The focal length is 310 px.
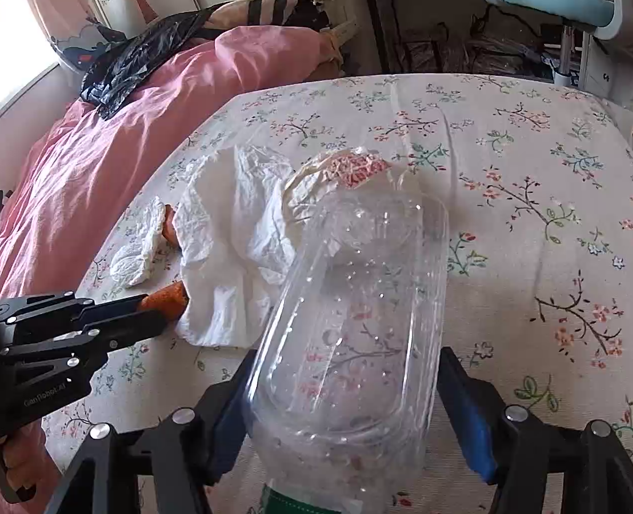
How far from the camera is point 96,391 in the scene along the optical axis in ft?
0.544

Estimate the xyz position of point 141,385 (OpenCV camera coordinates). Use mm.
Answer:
(-113, 77, 160)

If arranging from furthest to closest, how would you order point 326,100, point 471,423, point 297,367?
1. point 326,100
2. point 297,367
3. point 471,423

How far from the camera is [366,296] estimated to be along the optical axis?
0.106m

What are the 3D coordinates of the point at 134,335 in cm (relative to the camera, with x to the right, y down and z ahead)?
(-10.6, 4.2, 15.1)

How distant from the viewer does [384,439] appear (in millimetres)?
74

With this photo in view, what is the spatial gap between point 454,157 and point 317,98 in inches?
7.55

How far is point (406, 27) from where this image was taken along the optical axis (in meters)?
1.147

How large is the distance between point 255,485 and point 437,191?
19.5 cm

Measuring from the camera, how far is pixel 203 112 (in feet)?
1.317

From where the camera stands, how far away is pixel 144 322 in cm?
15.8

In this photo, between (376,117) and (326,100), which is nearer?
(376,117)

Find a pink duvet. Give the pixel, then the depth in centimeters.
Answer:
(149, 107), 40.8 centimeters

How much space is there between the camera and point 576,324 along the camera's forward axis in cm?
10.5

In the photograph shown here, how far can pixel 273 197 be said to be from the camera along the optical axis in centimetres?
18.9

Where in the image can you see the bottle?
(350,322)

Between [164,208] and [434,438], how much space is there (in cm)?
24.1

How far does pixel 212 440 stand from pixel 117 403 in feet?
0.477

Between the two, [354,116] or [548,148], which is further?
[354,116]
